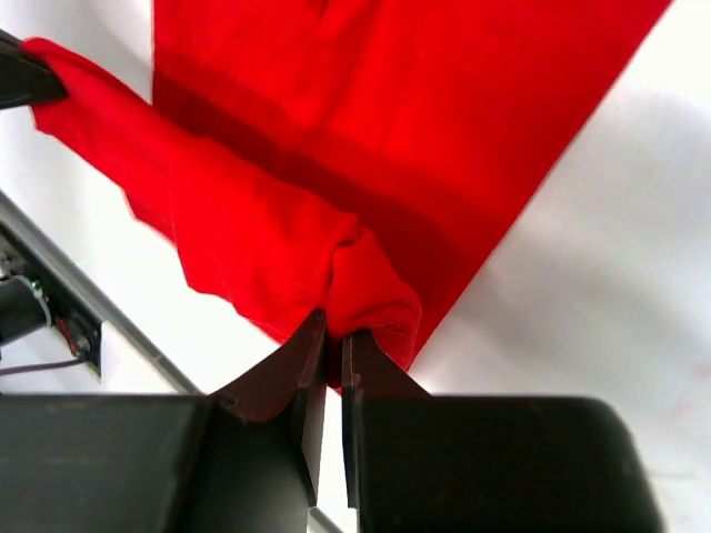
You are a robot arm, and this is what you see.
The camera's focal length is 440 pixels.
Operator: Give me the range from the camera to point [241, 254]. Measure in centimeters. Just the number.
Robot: 16.0
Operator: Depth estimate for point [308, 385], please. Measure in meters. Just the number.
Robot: 0.086
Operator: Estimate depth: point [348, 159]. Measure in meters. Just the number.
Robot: 0.212
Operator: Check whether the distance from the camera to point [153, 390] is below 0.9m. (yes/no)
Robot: Yes.
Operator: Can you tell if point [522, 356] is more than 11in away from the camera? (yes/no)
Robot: No.
